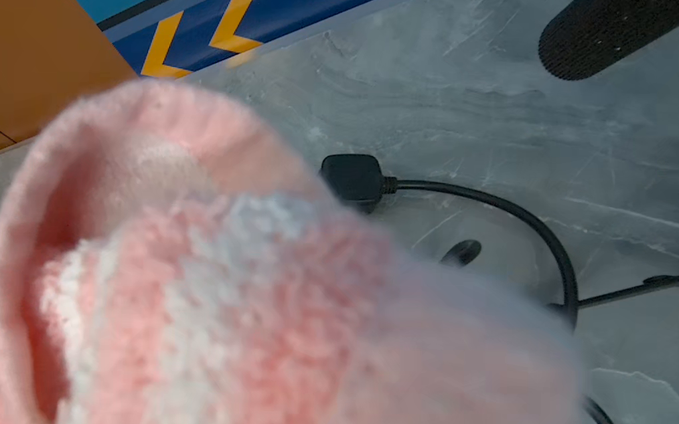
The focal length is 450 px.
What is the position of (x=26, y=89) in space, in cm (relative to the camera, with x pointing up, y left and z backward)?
(13.3, 35.2, -45.0)

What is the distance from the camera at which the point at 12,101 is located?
0.458m

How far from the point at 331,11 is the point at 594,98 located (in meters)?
0.233

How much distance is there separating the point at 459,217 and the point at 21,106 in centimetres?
48.3

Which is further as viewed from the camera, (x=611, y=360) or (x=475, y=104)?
(x=475, y=104)

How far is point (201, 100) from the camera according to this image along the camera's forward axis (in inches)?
3.14

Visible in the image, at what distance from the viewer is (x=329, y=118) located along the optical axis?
1.376 feet

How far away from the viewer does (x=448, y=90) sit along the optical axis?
0.409 meters

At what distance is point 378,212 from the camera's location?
1.244ft

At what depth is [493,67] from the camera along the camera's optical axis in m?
0.411

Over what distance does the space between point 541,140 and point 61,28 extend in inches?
16.83

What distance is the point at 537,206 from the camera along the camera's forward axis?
1.190ft

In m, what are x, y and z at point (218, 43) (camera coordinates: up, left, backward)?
(0.167, 0.130, -0.476)

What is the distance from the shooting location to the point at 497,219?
1.192 feet

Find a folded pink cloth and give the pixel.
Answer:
(247, 379)

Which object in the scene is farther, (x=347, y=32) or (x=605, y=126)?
(x=347, y=32)

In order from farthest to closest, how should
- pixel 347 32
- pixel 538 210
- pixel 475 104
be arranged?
pixel 347 32
pixel 475 104
pixel 538 210

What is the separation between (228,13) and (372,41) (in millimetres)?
143
